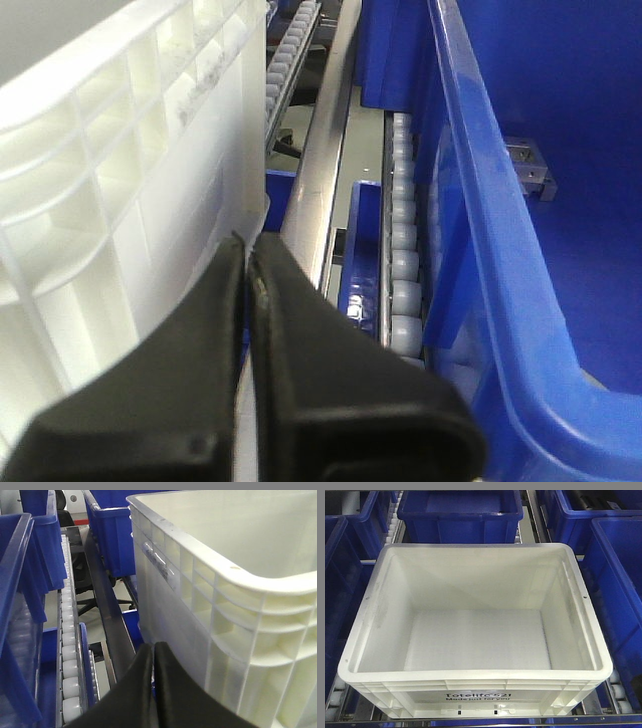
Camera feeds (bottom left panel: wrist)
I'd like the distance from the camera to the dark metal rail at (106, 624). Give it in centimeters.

Roughly 43.0 centimeters.

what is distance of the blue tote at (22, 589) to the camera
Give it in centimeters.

Roughly 37.5 centimeters.

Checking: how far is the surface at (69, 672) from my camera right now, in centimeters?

Roughly 37.1 centimeters.

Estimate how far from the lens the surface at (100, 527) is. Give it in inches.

Roughly 22.5 inches.

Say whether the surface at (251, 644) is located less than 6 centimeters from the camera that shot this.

No.

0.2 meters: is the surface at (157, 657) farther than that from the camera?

No.

